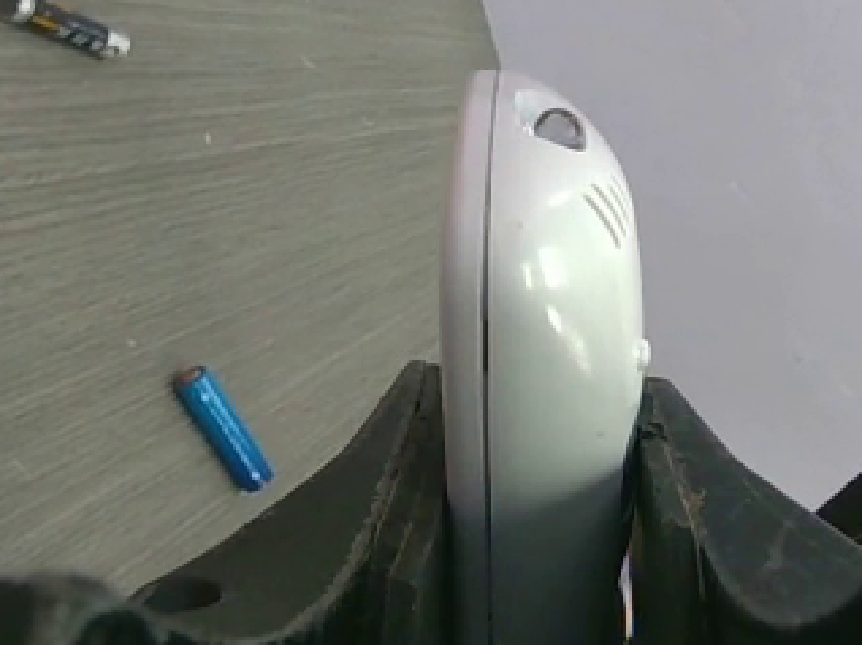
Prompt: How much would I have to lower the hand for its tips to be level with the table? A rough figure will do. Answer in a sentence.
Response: The tool tip's height over the table is 153 mm.

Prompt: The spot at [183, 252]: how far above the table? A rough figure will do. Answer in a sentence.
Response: Measured up from the table, the spot at [183, 252] is at 0 mm.

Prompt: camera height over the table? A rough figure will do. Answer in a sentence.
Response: The camera is 201 mm above the table.

